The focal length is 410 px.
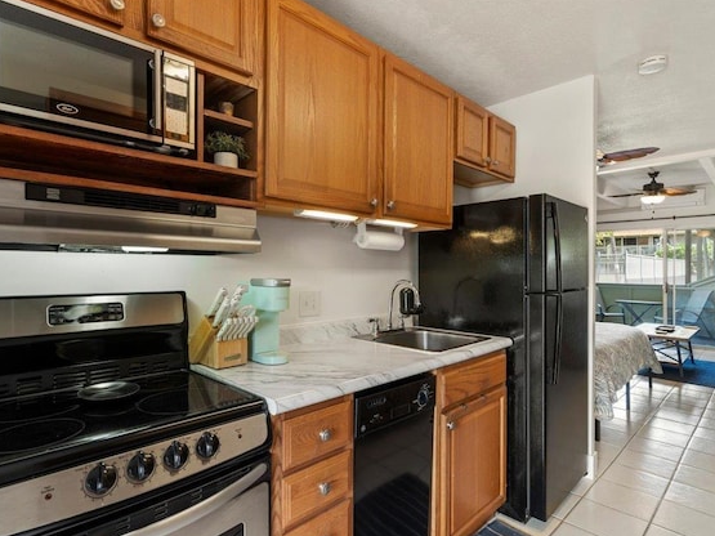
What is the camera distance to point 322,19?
1.61 metres

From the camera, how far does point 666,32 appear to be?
204cm

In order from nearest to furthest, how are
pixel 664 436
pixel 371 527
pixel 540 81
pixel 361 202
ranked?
pixel 371 527
pixel 361 202
pixel 540 81
pixel 664 436

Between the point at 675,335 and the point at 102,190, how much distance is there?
18.7ft

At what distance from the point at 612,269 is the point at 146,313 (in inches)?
298

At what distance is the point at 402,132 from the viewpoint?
1945 millimetres

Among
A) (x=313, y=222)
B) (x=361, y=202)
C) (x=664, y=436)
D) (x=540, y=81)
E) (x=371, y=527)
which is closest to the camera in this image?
(x=371, y=527)

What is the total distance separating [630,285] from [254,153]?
7278 millimetres

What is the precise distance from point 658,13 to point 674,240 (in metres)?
5.42

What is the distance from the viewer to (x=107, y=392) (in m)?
1.21

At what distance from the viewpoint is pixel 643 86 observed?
2.66m

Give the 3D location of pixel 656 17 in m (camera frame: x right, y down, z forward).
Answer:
(1.36, -1.14, 1.91)

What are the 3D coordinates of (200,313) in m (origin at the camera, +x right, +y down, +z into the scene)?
(-0.64, 0.19, 1.65)

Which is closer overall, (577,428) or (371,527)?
(371,527)

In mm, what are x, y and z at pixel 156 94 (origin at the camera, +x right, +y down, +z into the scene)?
(-575, -495, 1156)

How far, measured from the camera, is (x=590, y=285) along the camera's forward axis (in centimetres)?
261

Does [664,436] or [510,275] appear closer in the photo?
[510,275]

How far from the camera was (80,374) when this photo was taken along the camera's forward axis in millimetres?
1264

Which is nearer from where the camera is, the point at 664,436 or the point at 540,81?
the point at 540,81

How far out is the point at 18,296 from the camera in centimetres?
120

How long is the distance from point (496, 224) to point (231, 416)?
1.67m

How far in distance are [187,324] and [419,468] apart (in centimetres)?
105

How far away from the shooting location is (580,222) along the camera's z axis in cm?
241
